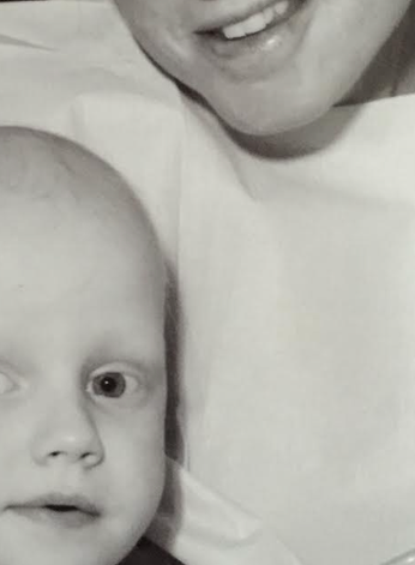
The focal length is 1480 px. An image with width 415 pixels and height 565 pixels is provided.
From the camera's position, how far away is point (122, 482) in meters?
0.66

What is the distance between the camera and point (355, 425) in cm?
79

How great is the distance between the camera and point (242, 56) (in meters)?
0.79

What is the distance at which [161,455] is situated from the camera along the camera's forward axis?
0.69m

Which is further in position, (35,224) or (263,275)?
(263,275)

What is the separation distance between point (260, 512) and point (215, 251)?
149mm

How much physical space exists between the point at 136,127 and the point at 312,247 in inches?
5.2

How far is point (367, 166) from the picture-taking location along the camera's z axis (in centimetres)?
82

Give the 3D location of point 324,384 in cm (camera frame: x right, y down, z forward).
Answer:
(6, 5, 80)

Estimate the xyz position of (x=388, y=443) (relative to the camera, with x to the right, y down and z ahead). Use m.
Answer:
(0.09, 0.08, 0.78)

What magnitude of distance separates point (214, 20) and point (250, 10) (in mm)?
20

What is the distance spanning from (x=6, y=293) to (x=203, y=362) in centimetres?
20

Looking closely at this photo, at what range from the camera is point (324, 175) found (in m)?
0.83

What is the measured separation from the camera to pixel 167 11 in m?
0.79

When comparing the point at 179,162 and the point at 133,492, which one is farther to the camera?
the point at 179,162

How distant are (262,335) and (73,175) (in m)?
0.18

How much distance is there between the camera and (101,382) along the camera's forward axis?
0.68 metres

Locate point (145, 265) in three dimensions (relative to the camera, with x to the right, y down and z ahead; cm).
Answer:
(-3, -1, 70)

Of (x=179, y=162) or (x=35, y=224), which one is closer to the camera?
(x=35, y=224)

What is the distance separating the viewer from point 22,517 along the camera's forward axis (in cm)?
65

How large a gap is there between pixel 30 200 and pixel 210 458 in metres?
0.21
